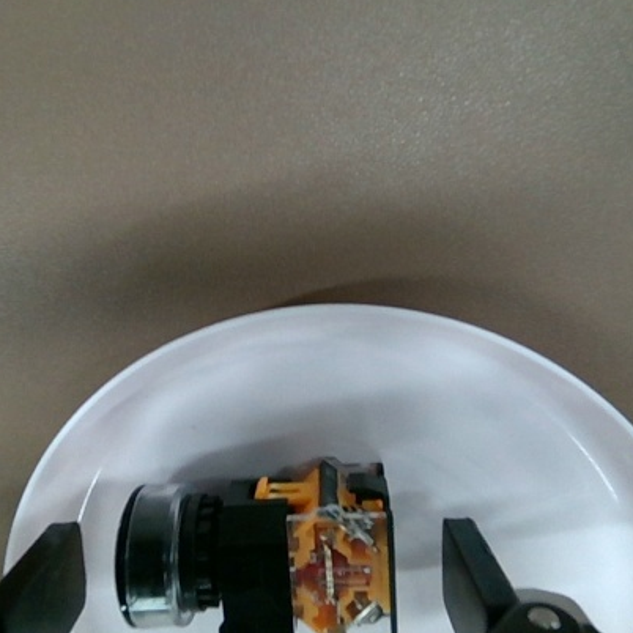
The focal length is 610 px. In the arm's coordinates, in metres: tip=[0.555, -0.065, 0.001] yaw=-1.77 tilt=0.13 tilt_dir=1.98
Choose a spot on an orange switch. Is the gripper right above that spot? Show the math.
Orange switch: pixel (260, 559)
Spot straight below the gripper: (262, 531)
Gap right in the image: about 0.002 m
Gap up in the image: about 0.002 m
Image right, in the arm's axes = (cos(yaw), sin(yaw)) = (cos(-1.77), sin(-1.77)) = (-0.198, -0.980)
Image up, in the arm's axes = (-sin(yaw), cos(yaw)) = (0.980, -0.198)
Move = gap right * image right + gap up * image up = 0.002 * (-0.198, -0.980) + 0.002 * (0.980, -0.198) = (0.002, -0.002) m
Goal = tip + move = (0.555, -0.065) + (0.002, -0.002) = (0.557, -0.067) m
Distance to move = sqrt(0.002^2 + (-0.002)^2) = 0.003 m
Lined up (within 0.02 m)? 0.003 < 0.02, so yes
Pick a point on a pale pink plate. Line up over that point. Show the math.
Pale pink plate: pixel (425, 388)
Spot straight below the gripper: (262, 531)
Gap right in the image: about 0.042 m
Gap up in the image: about 0.039 m
Image right, in the arm's axes = (cos(yaw), sin(yaw)) = (cos(-1.77), sin(-1.77)) = (-0.198, -0.980)
Image up, in the arm's axes = (-sin(yaw), cos(yaw)) = (0.980, -0.198)
Move = gap right * image right + gap up * image up = 0.042 * (-0.198, -0.980) + 0.039 * (0.980, -0.198) = (0.030, -0.049) m
Goal = tip + move = (0.555, -0.065) + (0.030, -0.049) = (0.585, -0.114) m
Distance to move = sqrt(0.030^2 + (-0.049)^2) = 0.057 m
Already lined up (within 0.02 m)? 0.057 >= 0.02, so no
